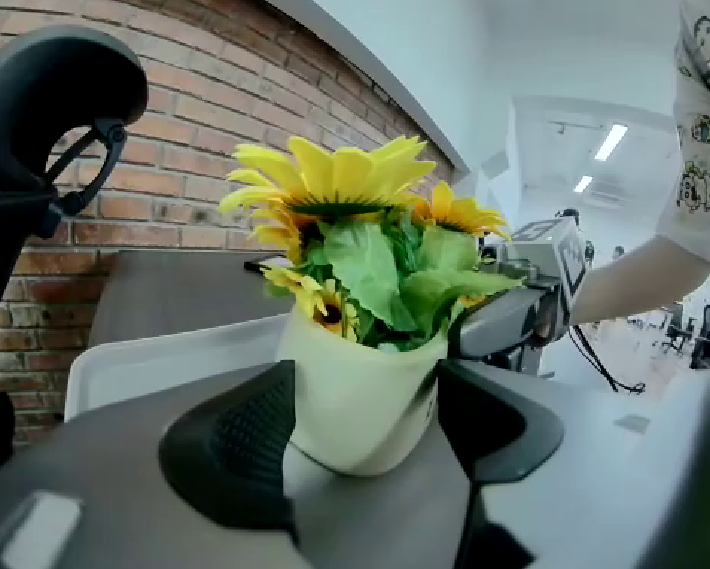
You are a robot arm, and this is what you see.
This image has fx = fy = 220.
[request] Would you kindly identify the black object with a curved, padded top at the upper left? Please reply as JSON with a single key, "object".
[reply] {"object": "office chair headrest"}
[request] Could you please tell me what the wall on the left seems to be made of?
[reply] The wall on the left seems to be made of reddish-brown bricks with pale mortar between them.
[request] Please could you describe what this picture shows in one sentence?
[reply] A cream pot of yellow sunflowers sits between two black gripper fingers on a grey surface, with a brick wall to the left and a person's arm reaching in from the right in a bright office-like room.
[request] What's the z-distance of the cream pot seen at column 359, row 396 from the camera (mm)?
[reply] 84 mm.
